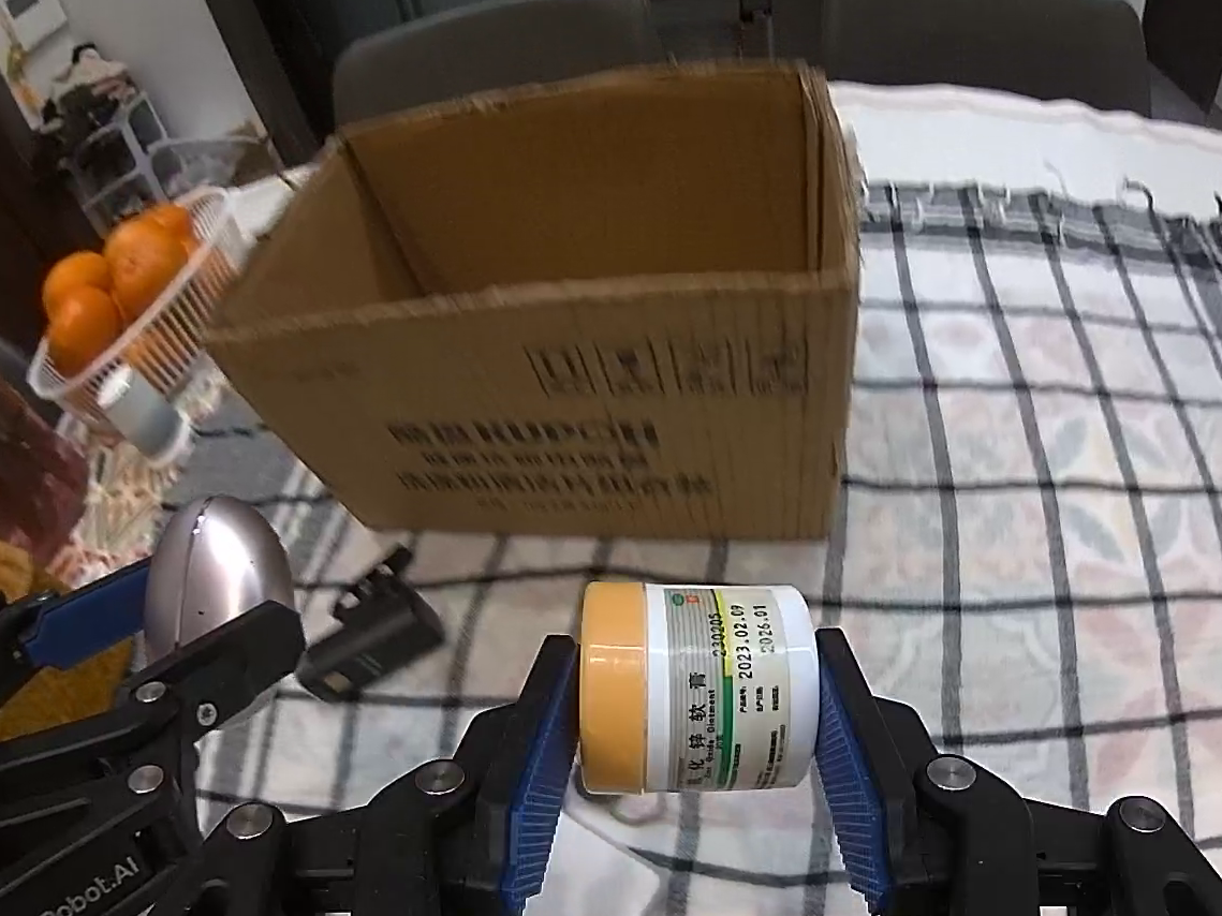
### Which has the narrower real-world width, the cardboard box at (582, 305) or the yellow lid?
The yellow lid

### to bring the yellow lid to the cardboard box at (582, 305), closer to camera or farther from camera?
Farther

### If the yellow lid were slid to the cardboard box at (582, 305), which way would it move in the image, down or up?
Up

